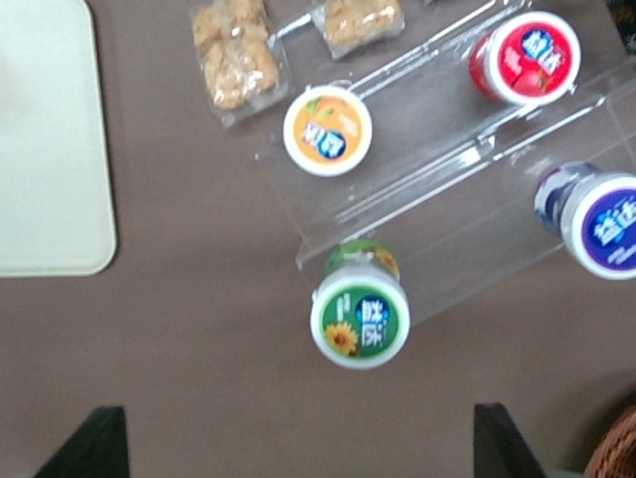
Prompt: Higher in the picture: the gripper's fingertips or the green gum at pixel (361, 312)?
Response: the green gum at pixel (361, 312)

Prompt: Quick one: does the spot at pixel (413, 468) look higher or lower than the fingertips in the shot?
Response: lower

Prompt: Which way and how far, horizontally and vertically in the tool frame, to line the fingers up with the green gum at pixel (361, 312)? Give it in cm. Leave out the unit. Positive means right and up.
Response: 1.9, -2.6

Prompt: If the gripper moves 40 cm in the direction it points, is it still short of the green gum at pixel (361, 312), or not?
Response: no

